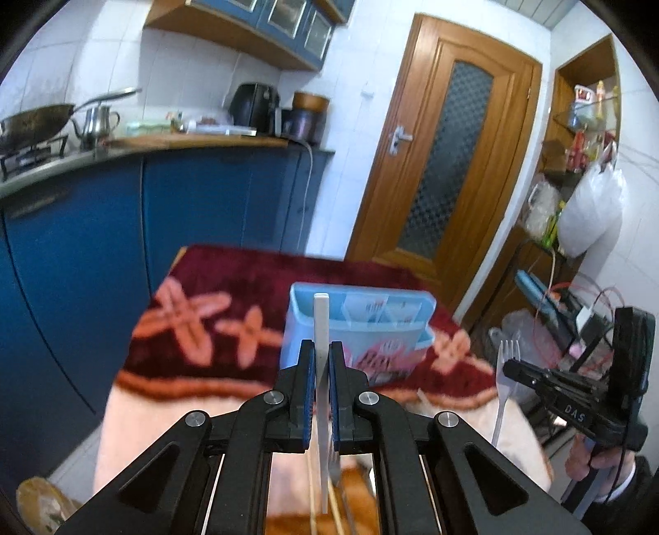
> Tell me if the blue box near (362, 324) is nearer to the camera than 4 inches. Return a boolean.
False
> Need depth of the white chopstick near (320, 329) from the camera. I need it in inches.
4.1 inches.
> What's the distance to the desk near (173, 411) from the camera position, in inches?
8.2 inches.
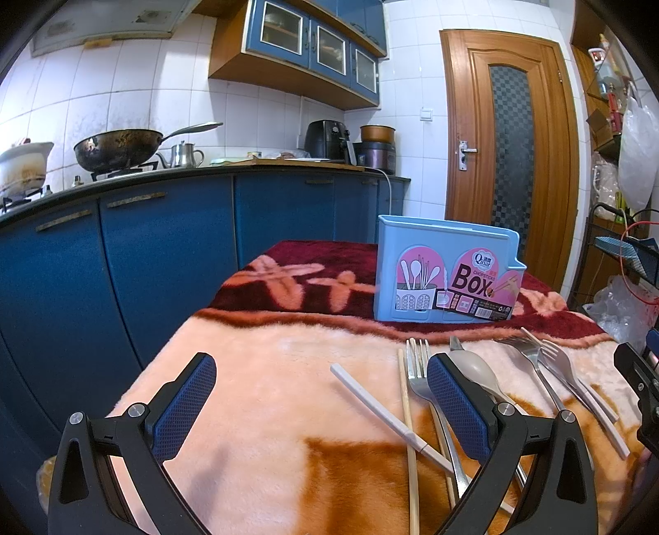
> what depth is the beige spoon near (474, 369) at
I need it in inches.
6.8 inches.
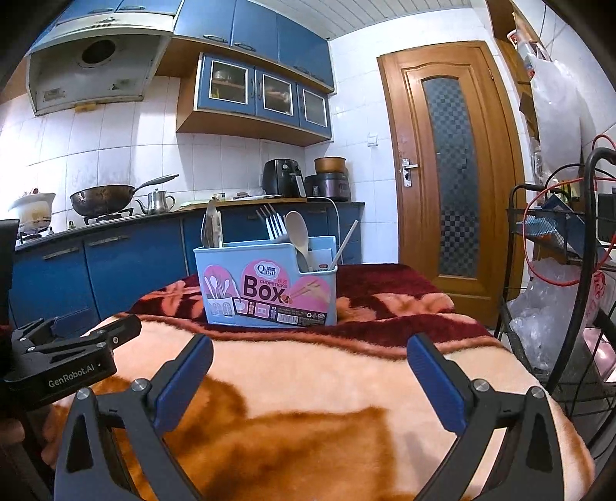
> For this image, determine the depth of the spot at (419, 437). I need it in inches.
4.4 inches.
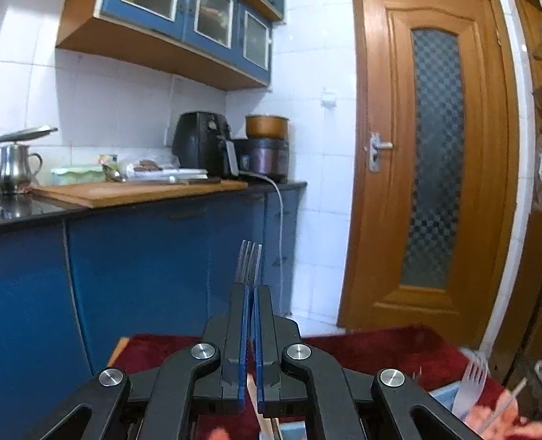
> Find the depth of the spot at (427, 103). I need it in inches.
46.9 inches.
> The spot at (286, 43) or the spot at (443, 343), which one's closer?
The spot at (443, 343).
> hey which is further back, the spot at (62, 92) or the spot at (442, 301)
The spot at (442, 301).
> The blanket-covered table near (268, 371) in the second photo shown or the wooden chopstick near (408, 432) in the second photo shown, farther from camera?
The blanket-covered table.
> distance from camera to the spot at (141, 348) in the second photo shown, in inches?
21.2 inches.
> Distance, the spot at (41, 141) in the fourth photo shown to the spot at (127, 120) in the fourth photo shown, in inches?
16.0 inches.
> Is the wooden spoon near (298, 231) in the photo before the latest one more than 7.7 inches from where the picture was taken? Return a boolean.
True
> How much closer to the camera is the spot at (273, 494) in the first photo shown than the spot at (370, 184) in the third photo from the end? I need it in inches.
40.6 inches.
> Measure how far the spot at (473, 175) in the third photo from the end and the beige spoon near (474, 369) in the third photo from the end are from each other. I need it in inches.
55.9 inches.
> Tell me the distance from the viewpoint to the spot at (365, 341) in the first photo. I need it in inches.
10.2 inches.
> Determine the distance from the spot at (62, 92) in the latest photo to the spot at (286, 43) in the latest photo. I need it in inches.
47.7 inches.
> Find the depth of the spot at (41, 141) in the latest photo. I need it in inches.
30.6 inches.
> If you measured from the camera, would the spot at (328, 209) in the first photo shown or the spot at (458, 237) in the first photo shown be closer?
The spot at (458, 237) in the first photo shown.
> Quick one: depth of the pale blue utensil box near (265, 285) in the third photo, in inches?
11.2 inches.
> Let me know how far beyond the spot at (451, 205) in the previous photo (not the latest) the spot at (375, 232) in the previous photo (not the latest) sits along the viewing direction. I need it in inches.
17.3 inches.
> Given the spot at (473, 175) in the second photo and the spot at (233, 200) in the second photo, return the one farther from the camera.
The spot at (473, 175) in the second photo.
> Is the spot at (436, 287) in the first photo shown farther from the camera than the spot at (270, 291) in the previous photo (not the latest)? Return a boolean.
True
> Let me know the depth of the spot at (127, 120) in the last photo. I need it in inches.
43.5 inches.
